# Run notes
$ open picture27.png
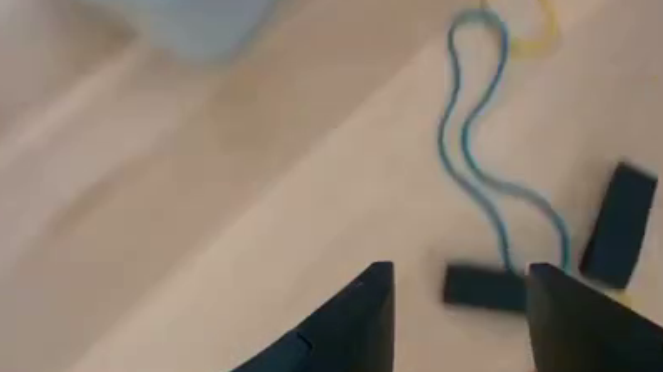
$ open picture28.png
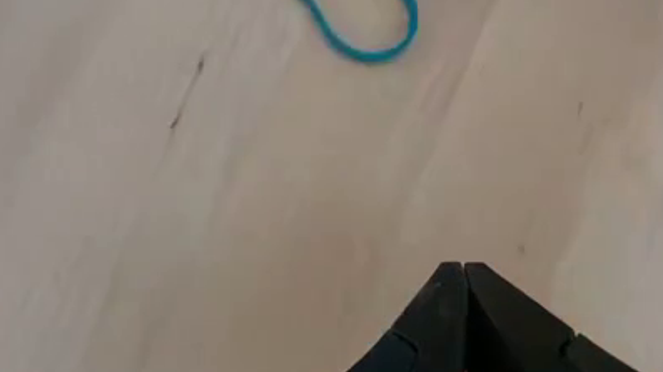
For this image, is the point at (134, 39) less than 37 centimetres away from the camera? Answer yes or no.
Yes
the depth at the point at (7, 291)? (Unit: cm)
Approx. 14.1 centimetres
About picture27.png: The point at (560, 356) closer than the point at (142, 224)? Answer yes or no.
Yes
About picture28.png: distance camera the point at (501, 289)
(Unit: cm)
Approx. 8.8 centimetres
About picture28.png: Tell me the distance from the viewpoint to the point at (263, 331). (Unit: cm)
Approx. 14.3 centimetres
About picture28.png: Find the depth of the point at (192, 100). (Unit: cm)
Approx. 14.8 centimetres
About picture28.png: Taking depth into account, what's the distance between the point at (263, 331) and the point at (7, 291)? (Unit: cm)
Approx. 6.2 centimetres
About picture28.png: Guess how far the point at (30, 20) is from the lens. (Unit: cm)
Approx. 14.7 centimetres
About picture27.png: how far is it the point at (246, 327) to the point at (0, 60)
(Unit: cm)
Approx. 16.4 centimetres
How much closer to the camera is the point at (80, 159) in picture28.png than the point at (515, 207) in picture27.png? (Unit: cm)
10.6 centimetres
